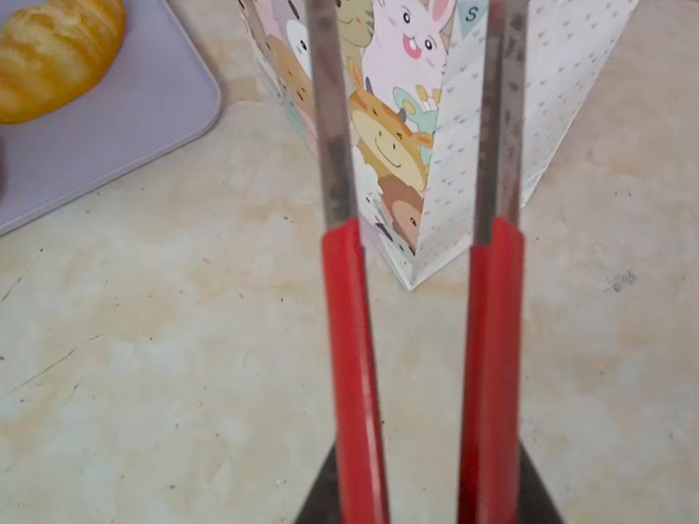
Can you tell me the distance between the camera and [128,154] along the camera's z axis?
411 millimetres

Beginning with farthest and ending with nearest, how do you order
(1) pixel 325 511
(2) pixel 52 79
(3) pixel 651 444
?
(2) pixel 52 79, (3) pixel 651 444, (1) pixel 325 511

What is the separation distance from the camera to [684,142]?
15.67 inches

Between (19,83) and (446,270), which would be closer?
(446,270)

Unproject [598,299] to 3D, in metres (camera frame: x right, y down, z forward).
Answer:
(0.175, 0.025, 0.354)

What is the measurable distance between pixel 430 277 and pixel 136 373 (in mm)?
190

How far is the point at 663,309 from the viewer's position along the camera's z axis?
13.73 inches

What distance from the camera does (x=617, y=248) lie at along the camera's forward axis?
0.367m

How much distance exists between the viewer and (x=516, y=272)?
0.066 metres

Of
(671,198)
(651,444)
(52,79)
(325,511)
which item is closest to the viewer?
(325,511)

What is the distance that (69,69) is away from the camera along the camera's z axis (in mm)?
408

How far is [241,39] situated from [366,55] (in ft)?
0.915

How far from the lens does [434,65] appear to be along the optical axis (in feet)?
0.597

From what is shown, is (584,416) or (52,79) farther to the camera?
(52,79)

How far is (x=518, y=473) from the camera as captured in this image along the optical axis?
0.214ft

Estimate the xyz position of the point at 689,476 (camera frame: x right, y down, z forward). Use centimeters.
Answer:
(20.6, 12.1, 31.2)

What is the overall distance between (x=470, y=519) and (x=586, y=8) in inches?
7.86

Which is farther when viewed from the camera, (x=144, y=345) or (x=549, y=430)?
(x=144, y=345)

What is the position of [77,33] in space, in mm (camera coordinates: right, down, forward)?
(-202, -164, 408)

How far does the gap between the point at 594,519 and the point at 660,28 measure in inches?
16.04

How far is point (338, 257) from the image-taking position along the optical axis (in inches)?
2.78

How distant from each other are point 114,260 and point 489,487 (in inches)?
14.26

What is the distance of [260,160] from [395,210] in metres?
0.154
